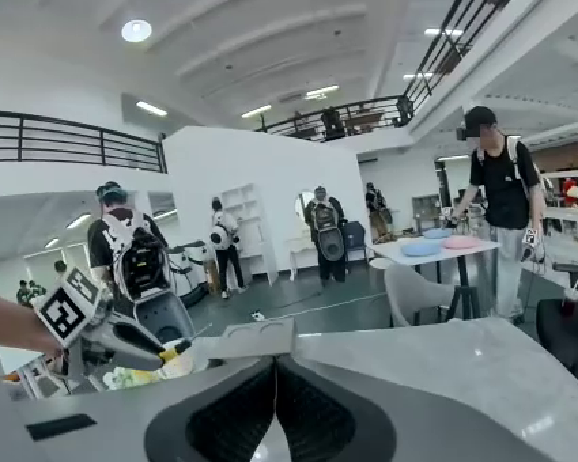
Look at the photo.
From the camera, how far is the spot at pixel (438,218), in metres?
5.597

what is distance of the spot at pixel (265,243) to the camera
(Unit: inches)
151.8

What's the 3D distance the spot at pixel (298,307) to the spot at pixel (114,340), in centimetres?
248.0

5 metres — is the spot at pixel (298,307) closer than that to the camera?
yes

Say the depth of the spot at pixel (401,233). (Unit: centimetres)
574.8

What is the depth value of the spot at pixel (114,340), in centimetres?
20.0

